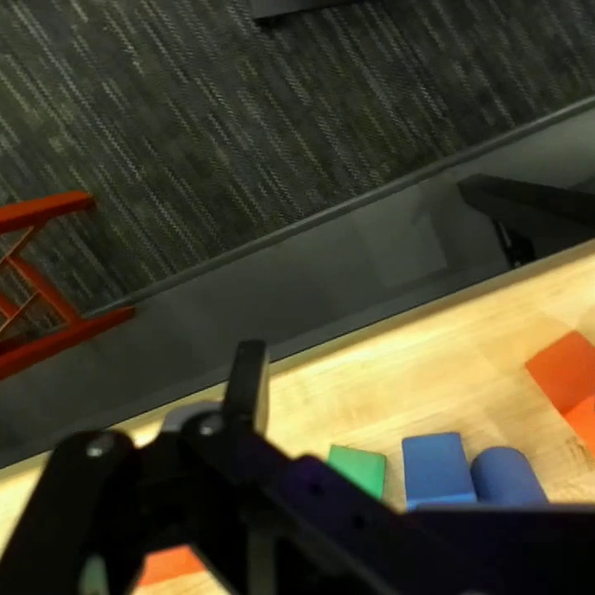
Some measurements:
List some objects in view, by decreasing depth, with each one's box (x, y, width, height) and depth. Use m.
1. blue cylinder: [471, 447, 77, 60]; 0.354 m
2. blue cube: [402, 433, 76, 78]; 0.347 m

